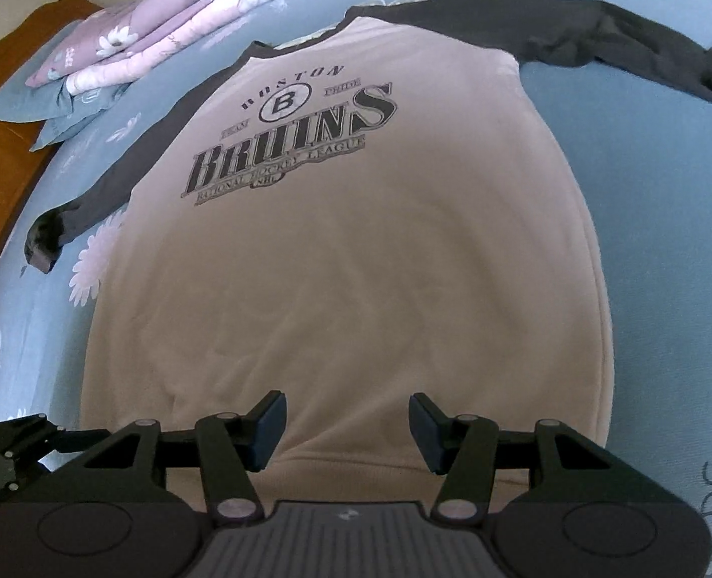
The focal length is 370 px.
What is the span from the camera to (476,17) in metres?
0.303

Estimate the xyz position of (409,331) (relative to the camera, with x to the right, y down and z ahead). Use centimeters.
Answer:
(2.8, 2.2, 19.6)

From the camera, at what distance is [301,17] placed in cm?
51.5

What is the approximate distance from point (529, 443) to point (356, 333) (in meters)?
0.134

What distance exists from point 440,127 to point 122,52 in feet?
3.569

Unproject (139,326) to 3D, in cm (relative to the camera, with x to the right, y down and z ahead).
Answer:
(-19.1, 3.1, 28.9)

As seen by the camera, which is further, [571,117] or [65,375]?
[65,375]

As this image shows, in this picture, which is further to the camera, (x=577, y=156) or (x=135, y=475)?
(x=577, y=156)

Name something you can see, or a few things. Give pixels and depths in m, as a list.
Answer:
- blue bedsheet (662, 219): 0.165 m

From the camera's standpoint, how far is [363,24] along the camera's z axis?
1.255ft

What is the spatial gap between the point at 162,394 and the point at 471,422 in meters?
0.236

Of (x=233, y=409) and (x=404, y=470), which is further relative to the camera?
(x=233, y=409)

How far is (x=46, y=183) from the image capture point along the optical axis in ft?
2.781

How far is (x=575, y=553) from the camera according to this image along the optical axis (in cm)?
3.9

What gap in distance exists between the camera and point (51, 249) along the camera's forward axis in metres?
0.481

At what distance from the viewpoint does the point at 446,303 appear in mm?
194

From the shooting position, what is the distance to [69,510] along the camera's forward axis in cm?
4.2

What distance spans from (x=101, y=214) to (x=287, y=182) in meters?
0.361
